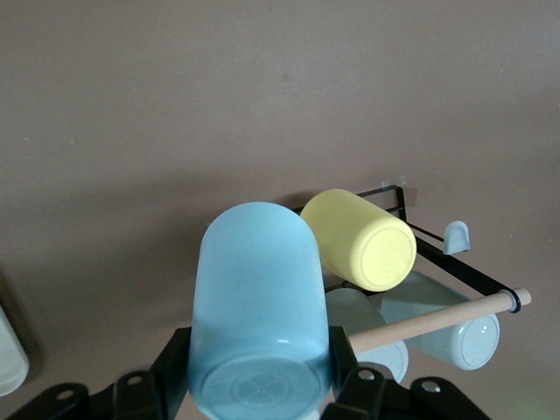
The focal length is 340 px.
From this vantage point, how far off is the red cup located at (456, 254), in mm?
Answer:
not in the image
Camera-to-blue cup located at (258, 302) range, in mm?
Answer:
133 millimeters
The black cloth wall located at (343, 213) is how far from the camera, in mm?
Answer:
not visible
